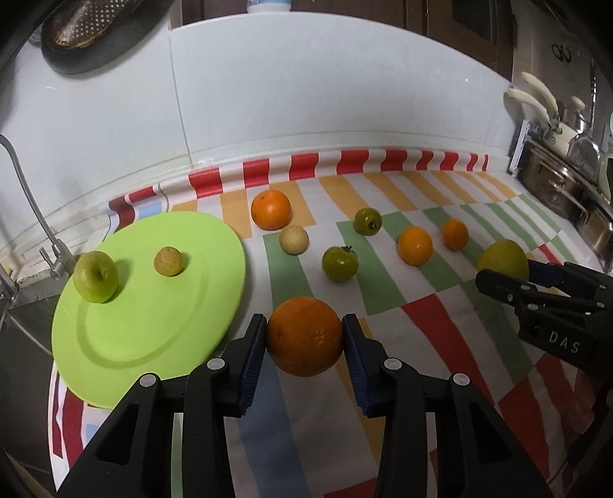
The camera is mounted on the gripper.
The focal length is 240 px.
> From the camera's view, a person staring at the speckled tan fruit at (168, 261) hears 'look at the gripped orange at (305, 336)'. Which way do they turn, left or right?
right
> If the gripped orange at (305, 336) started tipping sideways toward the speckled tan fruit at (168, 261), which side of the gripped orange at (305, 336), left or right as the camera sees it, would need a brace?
left
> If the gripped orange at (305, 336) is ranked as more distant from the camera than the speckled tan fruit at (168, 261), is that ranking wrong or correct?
wrong
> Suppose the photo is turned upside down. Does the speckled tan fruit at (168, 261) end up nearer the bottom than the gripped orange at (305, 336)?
yes
